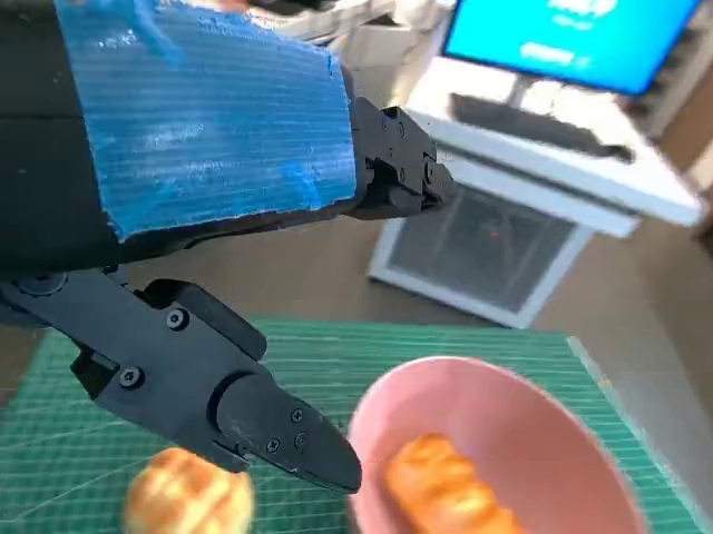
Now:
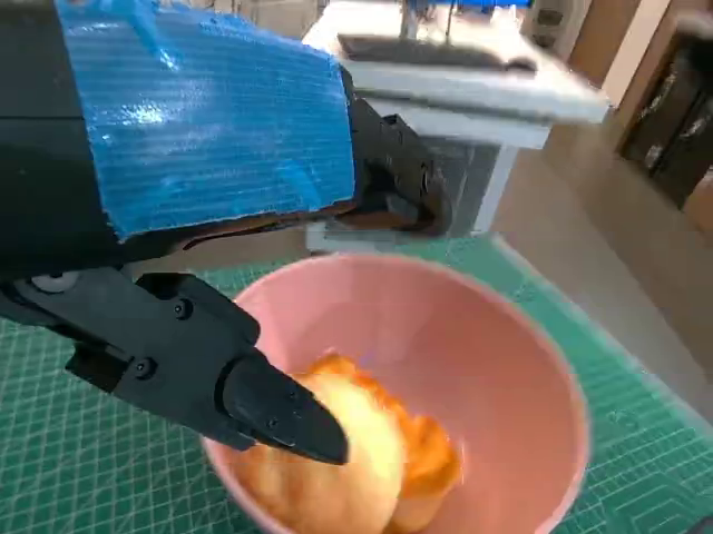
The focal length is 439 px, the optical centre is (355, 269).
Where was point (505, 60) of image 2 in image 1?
[602, 143]
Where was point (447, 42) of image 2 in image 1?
[547, 116]
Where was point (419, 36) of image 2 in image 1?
[522, 106]
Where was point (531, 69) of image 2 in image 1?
[629, 158]
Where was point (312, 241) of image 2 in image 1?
[373, 269]
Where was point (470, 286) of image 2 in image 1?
[559, 405]
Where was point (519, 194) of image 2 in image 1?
[583, 259]
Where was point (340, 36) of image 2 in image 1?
[452, 96]
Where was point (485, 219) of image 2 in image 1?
[546, 285]
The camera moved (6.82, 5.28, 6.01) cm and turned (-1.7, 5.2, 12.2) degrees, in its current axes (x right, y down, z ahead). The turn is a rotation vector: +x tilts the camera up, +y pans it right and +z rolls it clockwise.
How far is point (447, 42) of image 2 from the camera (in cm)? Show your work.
Match in image 1: (547, 116)
Lens distortion: small
With the camera's turn undone = (547, 116) rotated by (1.7, -5.2, -12.2) degrees = (467, 74)
Disparity in y = 74 - 42 = 32 px
Pixels from centre = 74 - 269 = -195 px
Depth = (focal length * move down - pixels from centre * move ahead) / disparity = (439 * 5.28 - (-195) * 6.01) / 32 = (2317.92 - (-1171.95)) / 32 = 3489.87 / 32 = 109.1 cm
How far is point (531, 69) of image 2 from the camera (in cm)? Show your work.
Match in image 1: (629, 158)
Lens distortion: small
With the camera's turn undone = (629, 158) rotated by (1.7, -5.2, -12.2) degrees = (550, 100)
Disparity in y = 100 - 69 = 31 px
Pixels from centre = 100 - 269 = -169 px
Depth = (focal length * move down - pixels from centre * move ahead) / disparity = (439 * 5.28 - (-169) * 6.01) / 31 = (2317.92 - (-1015.69)) / 31 = 3333.61 / 31 = 107.5 cm
